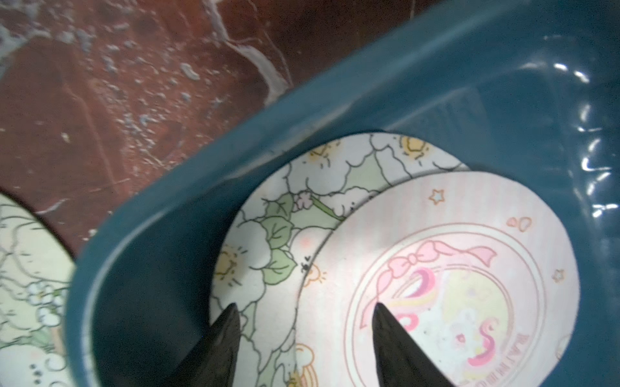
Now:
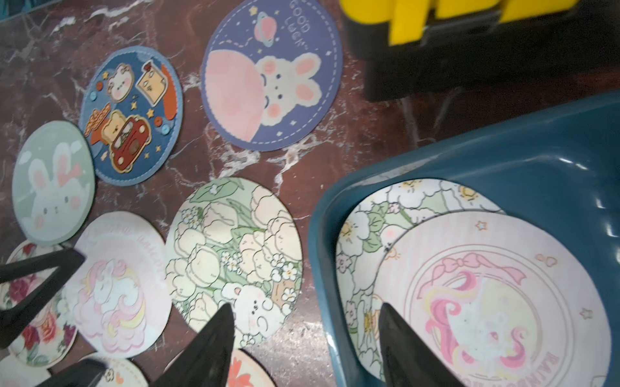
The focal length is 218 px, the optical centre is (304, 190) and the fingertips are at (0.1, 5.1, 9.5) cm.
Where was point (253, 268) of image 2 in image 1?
[2, 318]
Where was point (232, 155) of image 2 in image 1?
out of view
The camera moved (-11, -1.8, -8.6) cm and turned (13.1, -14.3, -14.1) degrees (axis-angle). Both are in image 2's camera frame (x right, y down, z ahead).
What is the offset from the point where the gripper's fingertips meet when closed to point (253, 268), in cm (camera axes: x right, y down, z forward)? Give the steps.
Match in image 1: (2, 318)
Lens distortion: small
With the camera's turn undone = (2, 318) rotated by (-13.1, 14.3, 14.1) degrees = (79, 283)
Disparity in x = 79 - 253 = -174 px
Pixels from centre = 79 - 304 = -225 px
Depth = (focal length * move right - pixels from centre * move ahead) / disparity = (218 * (-11) - (-225) * (-8.6)) / (-174) = (-2398 - 1935) / (-174) = -4333 / (-174) = 24.9 cm
Right of the camera ≈ -5.8 cm
Down from the camera ≈ 8.3 cm
From the fingertips = (right, down, depth) - fingertips = (-5.8, 8.3, 24.9) - (0.1, 5.1, 9.5) = (-5.9, 3.2, 15.4) cm
Between the fingers? no
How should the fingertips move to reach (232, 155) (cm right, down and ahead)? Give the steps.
Match in image 1: out of view, so can't triangulate
Depth ≈ 26.5 cm
Right of the camera ≈ -8.8 cm
Down from the camera ≈ -3.9 cm
From the fingertips = (right, down, depth) - fingertips = (-8.8, -3.9, 26.5) - (0.1, 5.1, 9.5) = (-8.9, -9.0, 17.0) cm
Between the fingers? no
